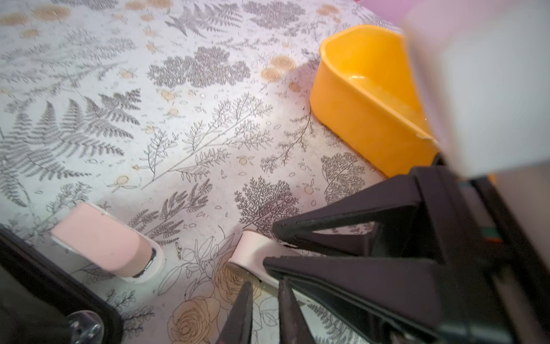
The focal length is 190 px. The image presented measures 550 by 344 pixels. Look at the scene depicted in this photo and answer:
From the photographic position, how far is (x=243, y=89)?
0.26m

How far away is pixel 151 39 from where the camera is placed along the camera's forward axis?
274 millimetres

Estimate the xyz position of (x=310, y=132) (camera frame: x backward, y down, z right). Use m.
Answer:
(-0.237, -0.055, 0.053)

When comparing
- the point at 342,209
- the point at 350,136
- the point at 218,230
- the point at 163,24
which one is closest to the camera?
the point at 342,209

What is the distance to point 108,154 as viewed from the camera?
178mm

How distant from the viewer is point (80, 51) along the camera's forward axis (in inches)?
9.35

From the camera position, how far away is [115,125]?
0.19 metres

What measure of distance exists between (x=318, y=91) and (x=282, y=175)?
106 mm

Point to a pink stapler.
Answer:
(104, 241)

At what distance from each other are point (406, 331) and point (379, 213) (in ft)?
0.14

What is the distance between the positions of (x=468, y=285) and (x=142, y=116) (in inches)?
10.35

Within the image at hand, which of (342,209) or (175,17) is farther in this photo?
(175,17)

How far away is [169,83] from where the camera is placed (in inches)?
9.31

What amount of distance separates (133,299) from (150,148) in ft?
0.40

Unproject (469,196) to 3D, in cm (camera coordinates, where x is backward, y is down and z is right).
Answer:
(-8.1, 0.6, 8.5)

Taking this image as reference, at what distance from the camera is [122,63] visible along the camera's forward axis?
241mm

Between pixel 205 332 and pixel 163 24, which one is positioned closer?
pixel 205 332

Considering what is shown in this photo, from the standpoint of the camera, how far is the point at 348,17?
444 mm
